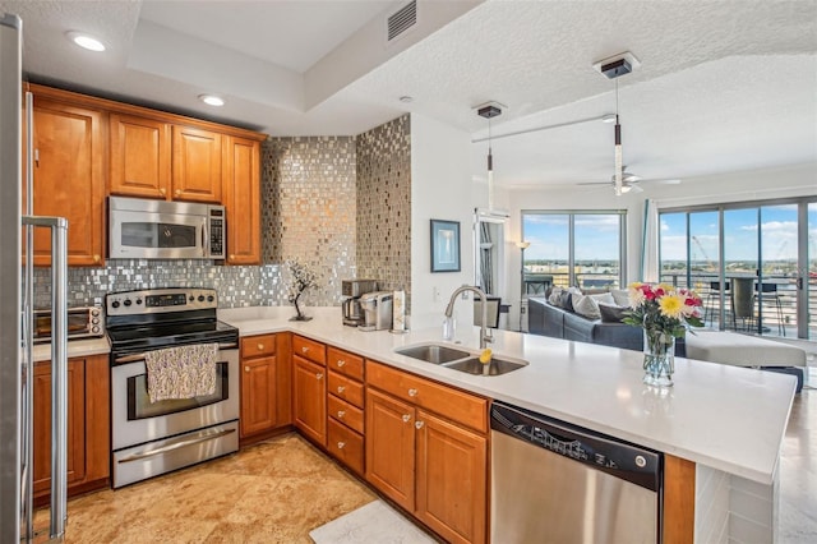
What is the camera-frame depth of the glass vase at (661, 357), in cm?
165.8
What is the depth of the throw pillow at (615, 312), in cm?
474.2
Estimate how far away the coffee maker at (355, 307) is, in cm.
312.1
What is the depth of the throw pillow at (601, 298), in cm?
602.0
